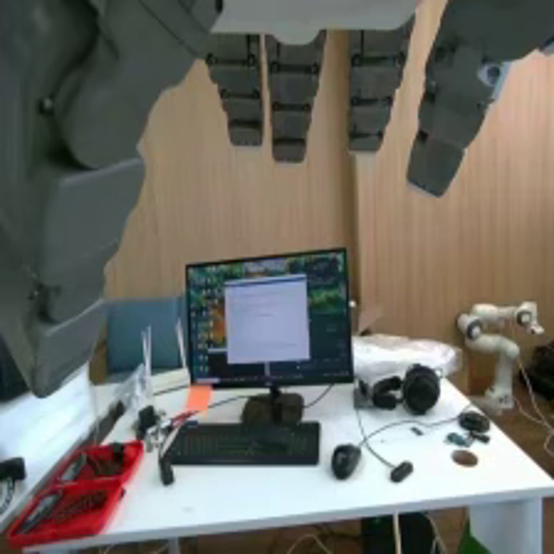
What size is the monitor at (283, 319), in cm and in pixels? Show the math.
Physical size ≈ 52.6 cm
Edge pixels: (189, 324), (347, 316)
Size in the image = sqrt((347 - 189)^2 + (324 - 316)^2) = 158 px
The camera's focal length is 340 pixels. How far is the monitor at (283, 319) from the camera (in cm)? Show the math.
Depth = focal length * physical size / size in the image = 340 * 52.6 / 158 = 113.2 cm
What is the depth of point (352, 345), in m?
1.08
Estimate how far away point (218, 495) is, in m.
0.82
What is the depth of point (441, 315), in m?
2.68
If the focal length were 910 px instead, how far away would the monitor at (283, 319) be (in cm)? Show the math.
Depth = focal length * physical size / size in the image = 910 * 52.6 / 158 = 302.9 cm
